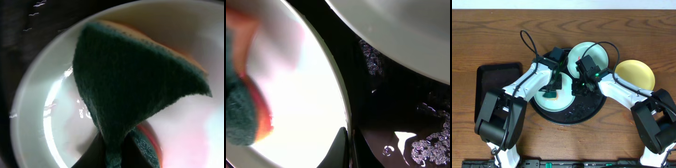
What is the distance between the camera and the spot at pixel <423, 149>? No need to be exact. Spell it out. Eighty-six millimetres.
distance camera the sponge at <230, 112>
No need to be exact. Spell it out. One hundred forty-two millimetres.
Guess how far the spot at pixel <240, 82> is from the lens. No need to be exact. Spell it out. One hundred twenty-nine millimetres.
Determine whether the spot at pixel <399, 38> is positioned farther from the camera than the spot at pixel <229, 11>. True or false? False.
